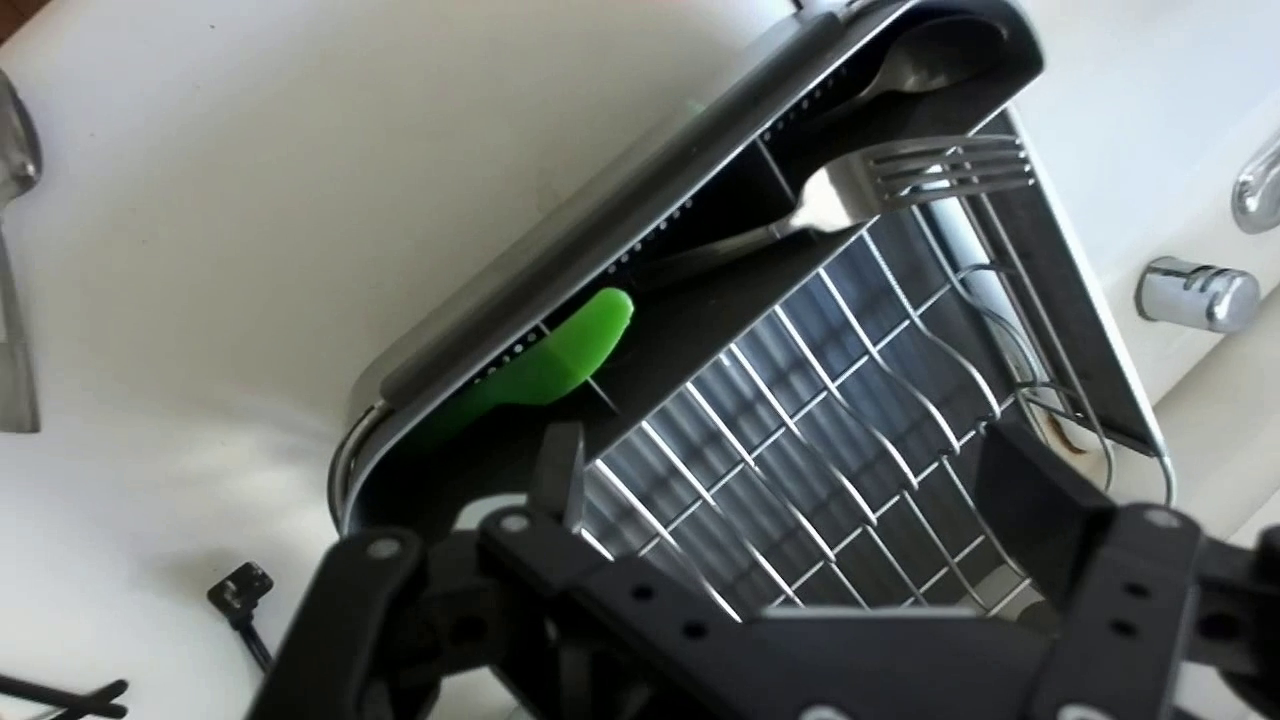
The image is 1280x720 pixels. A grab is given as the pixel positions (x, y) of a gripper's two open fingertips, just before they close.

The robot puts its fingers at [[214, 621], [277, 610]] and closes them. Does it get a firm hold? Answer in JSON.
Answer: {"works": true}

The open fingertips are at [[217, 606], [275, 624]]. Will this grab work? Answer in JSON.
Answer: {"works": false, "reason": "slips"}

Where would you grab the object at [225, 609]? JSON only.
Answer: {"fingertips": [[193, 560], [287, 596]]}

